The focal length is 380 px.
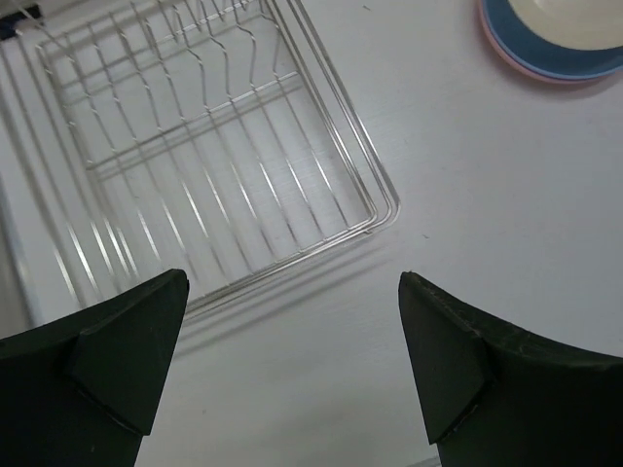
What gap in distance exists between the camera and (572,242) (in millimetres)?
436

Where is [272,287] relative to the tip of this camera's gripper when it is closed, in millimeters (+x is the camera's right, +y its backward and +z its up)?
(-32, -300, -42)

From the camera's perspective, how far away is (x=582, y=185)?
0.441 meters

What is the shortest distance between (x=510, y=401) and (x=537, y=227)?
17.38 inches

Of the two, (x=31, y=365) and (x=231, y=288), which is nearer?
(x=31, y=365)

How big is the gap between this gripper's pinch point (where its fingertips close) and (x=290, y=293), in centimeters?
30.2

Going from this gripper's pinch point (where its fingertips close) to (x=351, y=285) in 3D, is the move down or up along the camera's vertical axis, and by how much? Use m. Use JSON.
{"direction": "down", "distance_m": 0.039}

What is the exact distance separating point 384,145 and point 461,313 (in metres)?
0.384

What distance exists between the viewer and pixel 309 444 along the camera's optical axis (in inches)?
17.00

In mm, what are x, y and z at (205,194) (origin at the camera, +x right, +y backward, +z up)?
(-118, -460, 52)

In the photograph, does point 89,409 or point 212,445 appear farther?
point 212,445

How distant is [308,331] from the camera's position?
1.453ft

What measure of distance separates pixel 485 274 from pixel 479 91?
219 mm

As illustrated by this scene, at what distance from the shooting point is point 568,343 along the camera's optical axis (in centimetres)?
42.8

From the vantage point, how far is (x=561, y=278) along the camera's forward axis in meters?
0.434

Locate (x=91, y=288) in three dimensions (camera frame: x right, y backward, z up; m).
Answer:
(-0.258, -0.459, -0.062)

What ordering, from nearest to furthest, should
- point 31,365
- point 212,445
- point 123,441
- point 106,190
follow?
1. point 31,365
2. point 123,441
3. point 212,445
4. point 106,190

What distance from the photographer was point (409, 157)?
0.454 meters

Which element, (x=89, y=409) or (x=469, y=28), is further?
(x=469, y=28)

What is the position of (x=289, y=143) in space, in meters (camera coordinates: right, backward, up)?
(-0.017, -0.461, 0.113)

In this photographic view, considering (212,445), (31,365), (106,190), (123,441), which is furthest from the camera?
(106,190)

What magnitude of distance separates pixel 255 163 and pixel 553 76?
357 millimetres

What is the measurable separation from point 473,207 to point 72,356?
44.5cm

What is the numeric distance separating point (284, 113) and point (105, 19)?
0.865ft

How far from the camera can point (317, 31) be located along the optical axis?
47.1 centimetres

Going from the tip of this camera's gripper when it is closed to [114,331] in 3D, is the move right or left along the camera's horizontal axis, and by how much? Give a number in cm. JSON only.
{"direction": "left", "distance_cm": 4.3}

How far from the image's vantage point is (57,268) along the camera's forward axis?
1.522 ft
